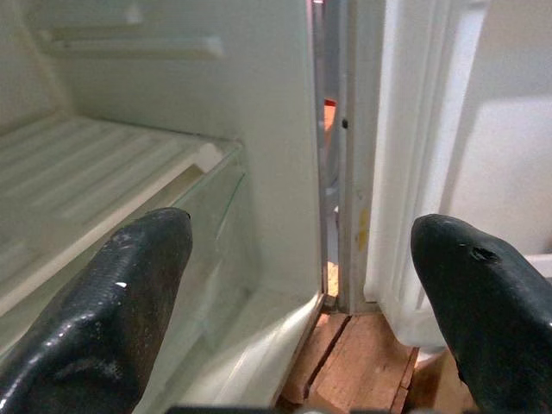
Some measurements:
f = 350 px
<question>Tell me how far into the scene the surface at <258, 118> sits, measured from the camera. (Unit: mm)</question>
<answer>336 millimetres.</answer>
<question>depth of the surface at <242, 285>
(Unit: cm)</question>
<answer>46.9 centimetres.</answer>
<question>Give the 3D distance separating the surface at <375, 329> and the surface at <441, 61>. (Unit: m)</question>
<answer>0.378 metres.</answer>
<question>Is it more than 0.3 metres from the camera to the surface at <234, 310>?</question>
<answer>Yes.</answer>
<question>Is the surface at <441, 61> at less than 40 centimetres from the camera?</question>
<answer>Yes.</answer>
